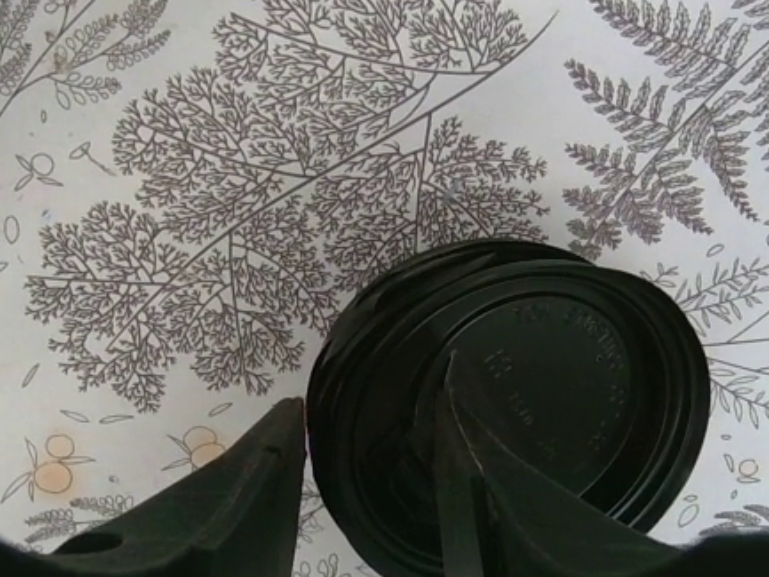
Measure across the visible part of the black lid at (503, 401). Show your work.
True span ~ 9.9 cm
Edges: (314, 465), (694, 338)
Span in pixels = sqrt((694 - 314)**2 + (465 - 338)**2) = 401 px
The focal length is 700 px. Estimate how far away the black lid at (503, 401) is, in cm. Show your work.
Distance = focal length * true span / span in pixels = 700 * 9.9 / 401 = 17.3 cm
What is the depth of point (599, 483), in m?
0.19
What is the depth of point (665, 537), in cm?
22.2
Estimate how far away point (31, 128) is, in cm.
17.8
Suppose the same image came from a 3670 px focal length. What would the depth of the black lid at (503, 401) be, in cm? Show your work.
Distance = focal length * true span / span in pixels = 3670 * 9.9 / 401 = 90.6 cm
